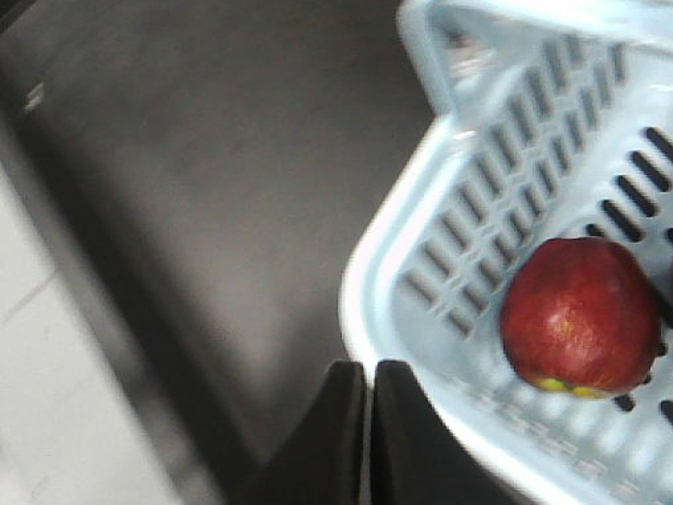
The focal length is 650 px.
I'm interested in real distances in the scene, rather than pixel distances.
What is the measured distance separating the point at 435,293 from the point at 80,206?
13.74 inches

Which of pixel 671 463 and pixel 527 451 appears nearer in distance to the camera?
pixel 527 451

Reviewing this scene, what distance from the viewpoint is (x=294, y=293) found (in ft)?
1.552

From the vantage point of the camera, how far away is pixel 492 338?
1.240 ft

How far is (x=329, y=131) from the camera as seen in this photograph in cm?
51.4

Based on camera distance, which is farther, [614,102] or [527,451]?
[614,102]

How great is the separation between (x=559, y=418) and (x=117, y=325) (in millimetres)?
294

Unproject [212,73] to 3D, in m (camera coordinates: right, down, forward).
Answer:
(-0.107, -0.157, 0.586)

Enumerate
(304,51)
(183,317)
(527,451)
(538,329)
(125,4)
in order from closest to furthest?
(527,451)
(538,329)
(183,317)
(304,51)
(125,4)

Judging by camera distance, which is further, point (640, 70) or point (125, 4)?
point (125, 4)

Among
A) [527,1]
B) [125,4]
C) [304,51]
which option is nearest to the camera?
[527,1]

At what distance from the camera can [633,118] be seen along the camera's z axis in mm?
403

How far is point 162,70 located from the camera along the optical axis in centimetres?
60.9

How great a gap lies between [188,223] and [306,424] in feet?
1.499

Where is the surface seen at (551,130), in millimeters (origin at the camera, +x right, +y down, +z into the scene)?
(112, -63, 335)

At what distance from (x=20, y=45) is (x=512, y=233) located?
58.1 cm

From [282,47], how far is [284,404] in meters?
0.303

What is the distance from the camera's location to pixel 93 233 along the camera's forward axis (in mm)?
525

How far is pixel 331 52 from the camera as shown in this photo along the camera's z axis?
21.40 inches

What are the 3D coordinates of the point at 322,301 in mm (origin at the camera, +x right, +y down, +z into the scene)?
(-8, 35, 463)

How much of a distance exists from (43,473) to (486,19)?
0.406 metres

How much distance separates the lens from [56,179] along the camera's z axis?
1.837 ft

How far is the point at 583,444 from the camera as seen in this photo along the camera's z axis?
356 millimetres
